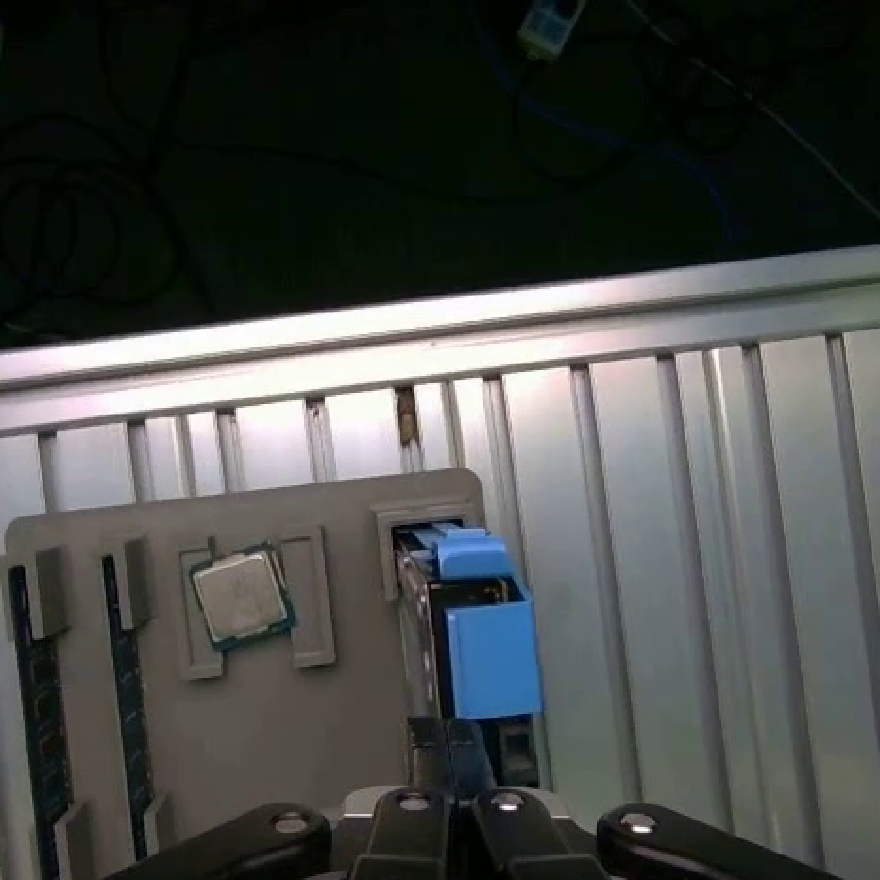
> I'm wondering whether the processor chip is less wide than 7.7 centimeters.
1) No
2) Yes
2
